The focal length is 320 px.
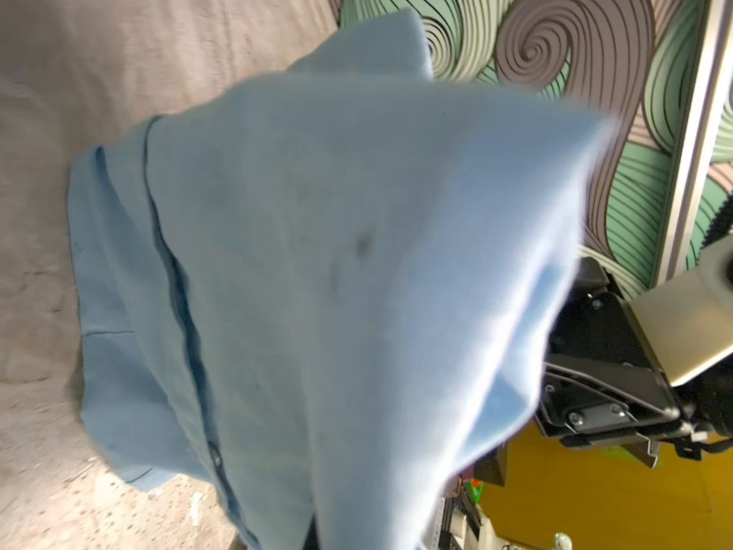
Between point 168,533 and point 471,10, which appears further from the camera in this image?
point 471,10

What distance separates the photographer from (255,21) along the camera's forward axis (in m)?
0.320

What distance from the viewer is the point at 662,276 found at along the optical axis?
56.7 cm

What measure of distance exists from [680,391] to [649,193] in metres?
0.458

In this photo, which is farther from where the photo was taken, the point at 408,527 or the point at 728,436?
the point at 728,436

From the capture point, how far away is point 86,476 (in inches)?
7.13

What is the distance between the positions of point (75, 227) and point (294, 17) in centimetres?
32.6

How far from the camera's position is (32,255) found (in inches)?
6.61

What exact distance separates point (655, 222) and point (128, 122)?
710 mm

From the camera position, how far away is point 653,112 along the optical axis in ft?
1.504

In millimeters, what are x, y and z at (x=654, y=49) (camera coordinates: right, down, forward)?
(360, -265, 420)

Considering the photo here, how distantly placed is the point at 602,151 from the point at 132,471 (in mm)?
668

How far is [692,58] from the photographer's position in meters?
0.414

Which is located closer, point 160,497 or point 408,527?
point 408,527

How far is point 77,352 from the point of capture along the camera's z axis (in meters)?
0.181

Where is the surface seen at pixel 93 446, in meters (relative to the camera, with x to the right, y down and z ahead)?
(-0.167, 0.097, 0.185)

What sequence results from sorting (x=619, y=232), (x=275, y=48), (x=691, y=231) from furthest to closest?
(x=619, y=232) > (x=691, y=231) > (x=275, y=48)

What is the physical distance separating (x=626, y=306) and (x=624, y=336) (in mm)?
26

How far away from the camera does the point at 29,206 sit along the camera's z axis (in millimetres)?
168

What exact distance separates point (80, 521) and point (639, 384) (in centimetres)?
32.3

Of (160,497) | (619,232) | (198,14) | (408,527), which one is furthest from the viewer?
(619,232)

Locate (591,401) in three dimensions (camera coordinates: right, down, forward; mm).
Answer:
(128, 68, 187)

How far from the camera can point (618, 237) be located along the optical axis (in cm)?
57.5
